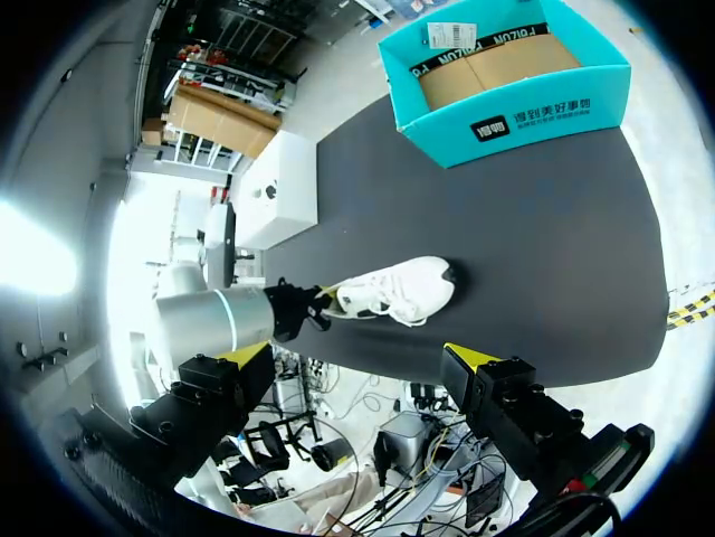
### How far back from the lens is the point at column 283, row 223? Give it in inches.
25.5

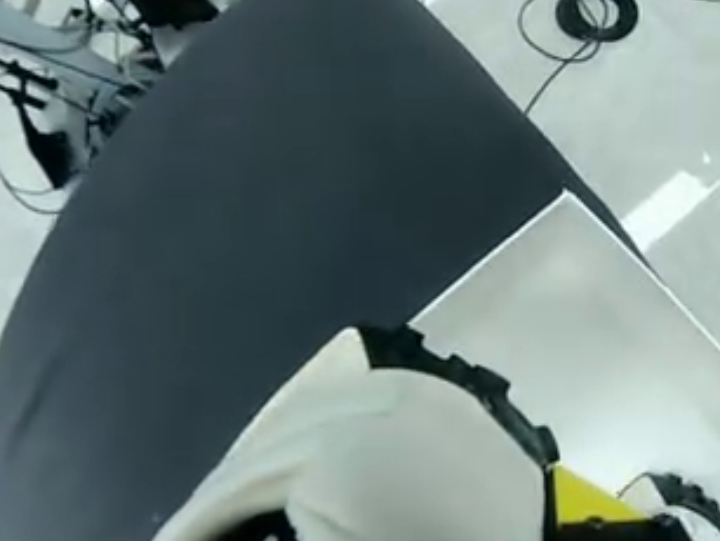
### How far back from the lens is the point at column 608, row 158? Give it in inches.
39.2

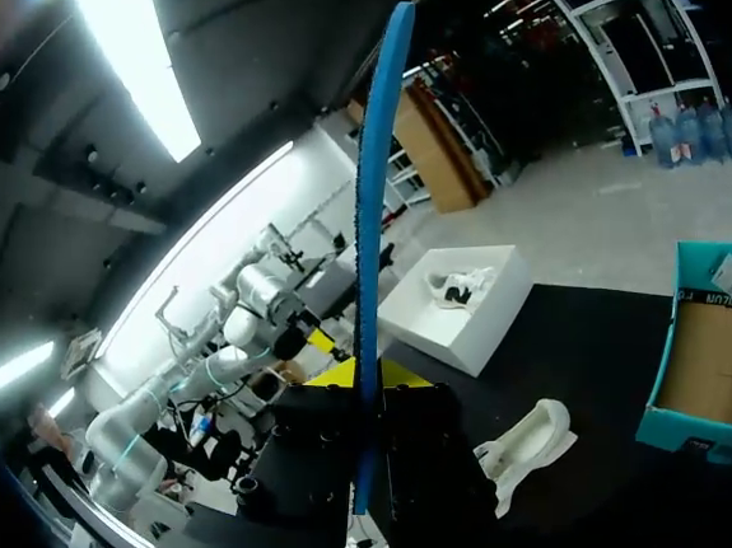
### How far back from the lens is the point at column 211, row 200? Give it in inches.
163.9

